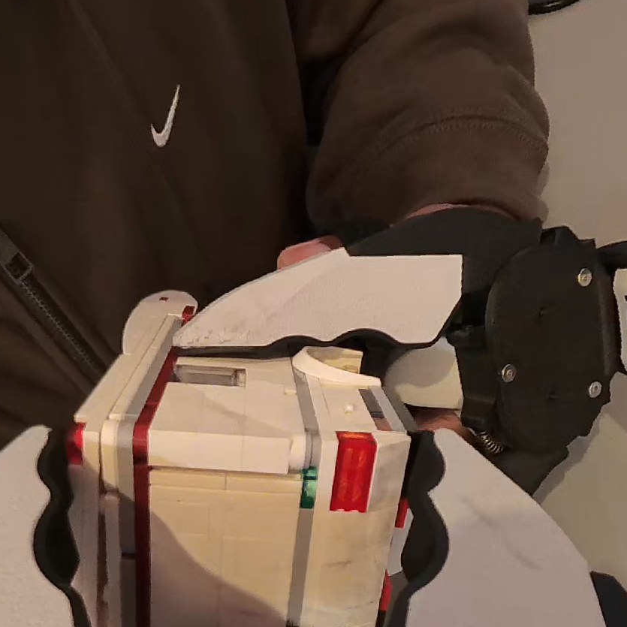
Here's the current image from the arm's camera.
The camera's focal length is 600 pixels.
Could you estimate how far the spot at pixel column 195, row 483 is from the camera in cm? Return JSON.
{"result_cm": 12}
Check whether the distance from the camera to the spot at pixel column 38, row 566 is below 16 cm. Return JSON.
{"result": true}
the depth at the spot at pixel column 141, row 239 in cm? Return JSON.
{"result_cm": 30}
